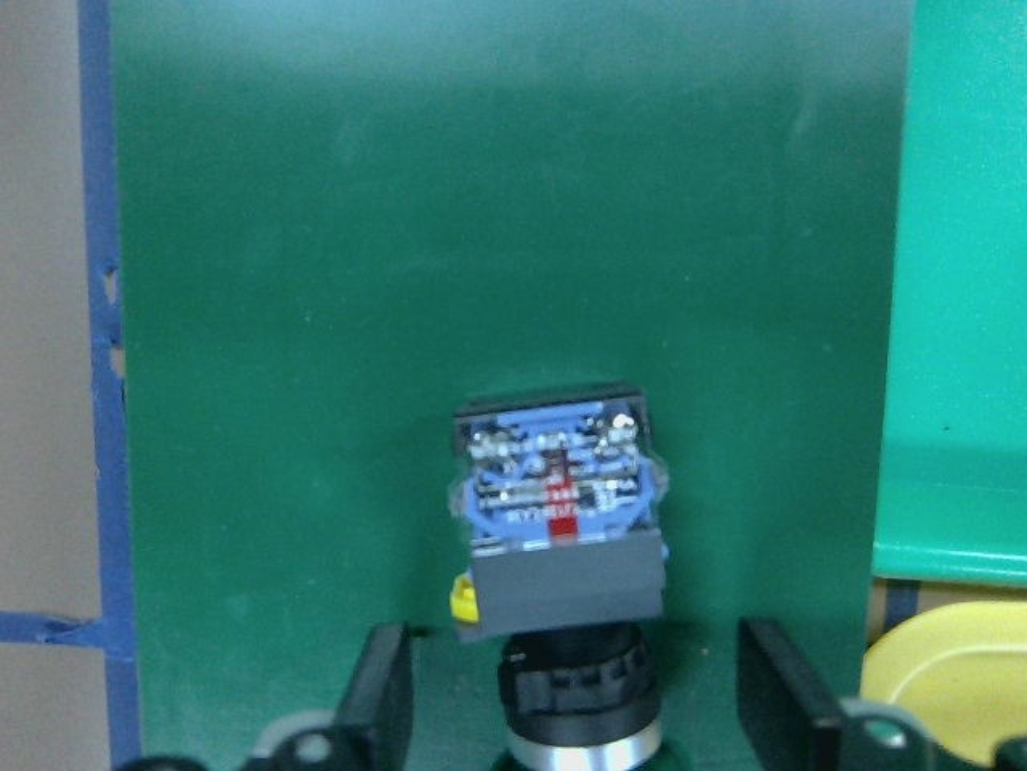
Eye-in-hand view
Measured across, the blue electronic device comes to three centimetres.
